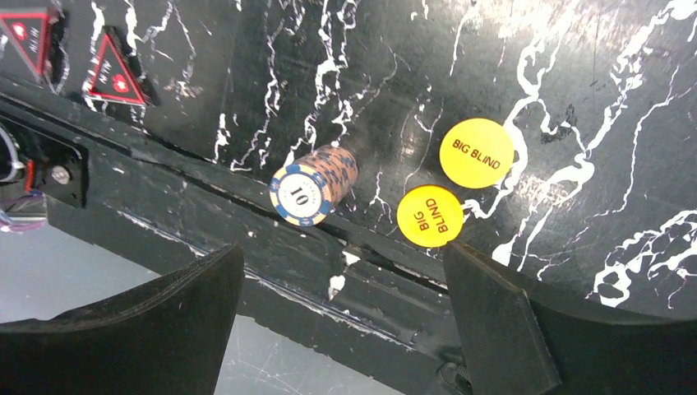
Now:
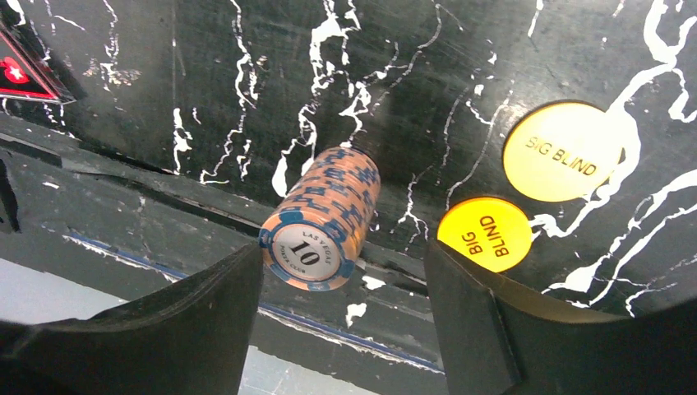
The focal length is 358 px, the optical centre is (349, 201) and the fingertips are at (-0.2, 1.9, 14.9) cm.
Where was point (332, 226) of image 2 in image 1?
[317, 175]
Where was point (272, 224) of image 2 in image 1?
[280, 174]
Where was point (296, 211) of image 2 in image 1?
[296, 164]
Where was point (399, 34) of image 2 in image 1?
[372, 71]
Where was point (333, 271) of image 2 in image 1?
[316, 210]
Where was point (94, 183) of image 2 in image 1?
[151, 169]
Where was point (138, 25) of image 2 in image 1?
[208, 58]
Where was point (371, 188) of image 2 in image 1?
[348, 169]
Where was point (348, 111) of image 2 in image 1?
[337, 120]
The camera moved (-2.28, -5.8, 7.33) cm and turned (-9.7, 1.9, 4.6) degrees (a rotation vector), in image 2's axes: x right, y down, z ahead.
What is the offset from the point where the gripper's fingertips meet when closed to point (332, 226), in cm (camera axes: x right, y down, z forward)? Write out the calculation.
Same point in image 1: (317, 175)
Lens distortion: small
Corrected for the turn = (317, 175) rotated by (9.7, -1.9, -4.6) degrees = (299, 116)
Disparity in y = 116 − 226 = -110 px
Pixels from centre = 116 − 201 = -85 px
Depth = (focal length × move down − pixels from centre × move ahead) ÷ disparity = (358 × (-5.8) − (-85) × 7.33) ÷ (-110) = (-2076.4 − (-623.05)) ÷ (-110) = -1453.35 ÷ (-110) = 13.2 cm
Right of the camera = (x − centre x) × depth ÷ focal length = (332 − 349) × 13.2 ÷ 358 = -0.6 cm
Down from the camera = (y − centre y) × depth ÷ focal length = (226 − 201) × 13.2 ÷ 358 = 0.9 cm
From the fingertips = (right, down, depth) − fingertips = (-0.6, 0.9, 13.2) − (-0.2, 1.9, 14.9) = (-0.4, -1.0, -1.7) cm
If I closed now, would that point be between the fingertips? no
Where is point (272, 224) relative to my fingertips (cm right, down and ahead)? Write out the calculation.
Same point in image 1: (280, 174)
Lens distortion: small
Corrected for the turn = (280, 174) rotated by (9.7, -1.9, -4.6) degrees = (261, 118)
Disparity in y = 118 − 224 = -106 px
Pixels from centre = 118 − 201 = -83 px
Depth = (focal length × move down − pixels from centre × move ahead) ÷ disparity = (358 × (-5.8) − (-83) × 7.33) ÷ (-106) = (-2076.4 − (-608.39)) ÷ (-106) = -1468.01 ÷ (-106) = 13.8 cm
Right of the camera = (x − centre x) × depth ÷ focal length = (272 − 349) × 13.8 ÷ 358 = -3.0 cm
Down from the camera = (y − centre y) × depth ÷ focal length = (224 − 201) × 13.8 ÷ 358 = 0.9 cm
From the fingertips = (right, down, depth) − fingertips = (-3.0, 0.9, 13.8) − (-0.2, 1.9, 14.9) = (-2.8, -1.0, -1.1) cm
If I closed now, would that point be between the fingertips? maybe
